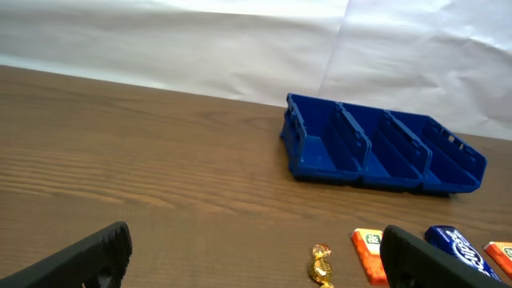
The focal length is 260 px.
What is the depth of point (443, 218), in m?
0.38
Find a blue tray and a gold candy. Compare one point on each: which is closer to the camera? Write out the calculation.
Blue tray: pixel (360, 145), depth ≈ 38.2 cm
Gold candy: pixel (321, 270), depth ≈ 26.0 cm
Depths: 26.0 < 38.2
Closer to the camera: gold candy
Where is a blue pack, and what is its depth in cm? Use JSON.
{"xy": [443, 236], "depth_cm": 31.7}
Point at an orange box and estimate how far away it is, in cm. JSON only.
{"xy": [366, 237], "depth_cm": 31.0}
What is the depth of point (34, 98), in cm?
45.7
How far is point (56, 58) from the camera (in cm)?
54.3
